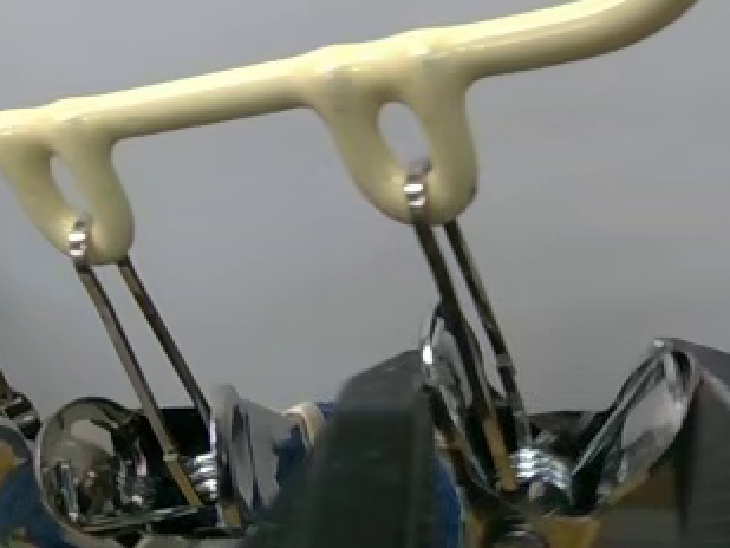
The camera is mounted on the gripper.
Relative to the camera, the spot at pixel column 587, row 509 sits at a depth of 10.6 cm.
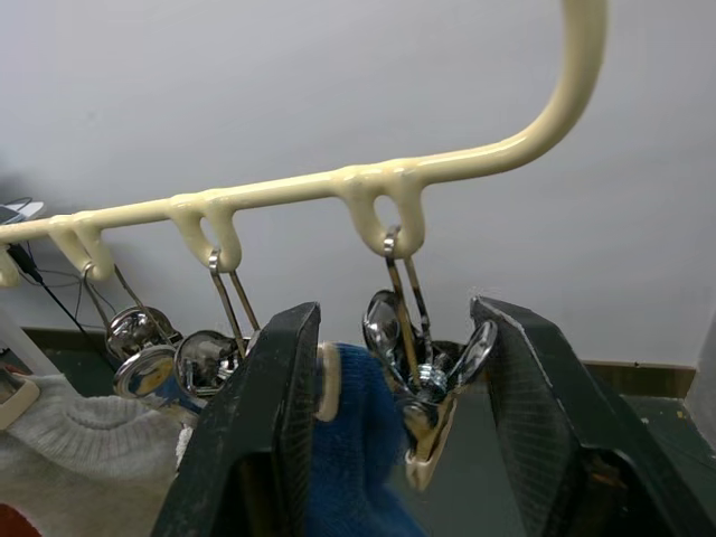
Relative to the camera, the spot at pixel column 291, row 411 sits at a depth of 6.8 cm.
